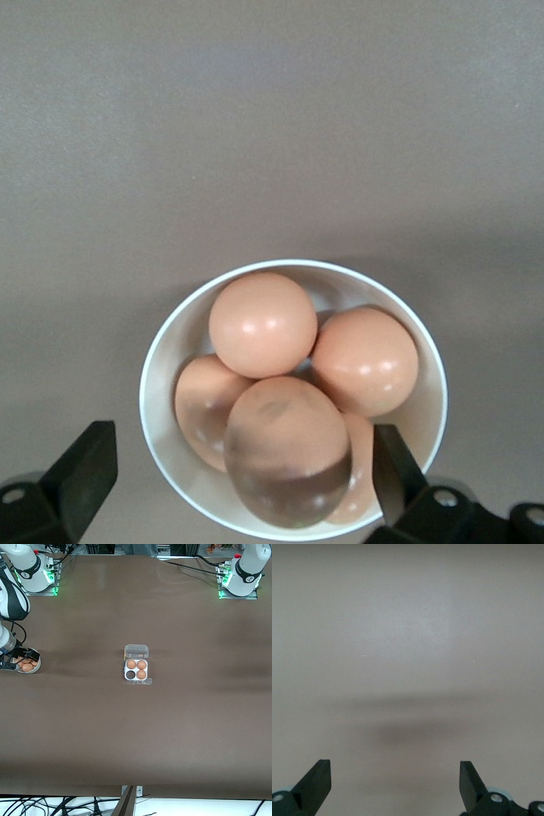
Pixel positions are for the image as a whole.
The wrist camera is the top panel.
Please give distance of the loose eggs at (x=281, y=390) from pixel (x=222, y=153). 10.5 centimetres
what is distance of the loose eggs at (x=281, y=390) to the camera 15.1 centimetres
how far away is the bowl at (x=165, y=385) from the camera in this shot 18.4 centimetres
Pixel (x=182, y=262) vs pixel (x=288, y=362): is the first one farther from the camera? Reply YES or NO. YES
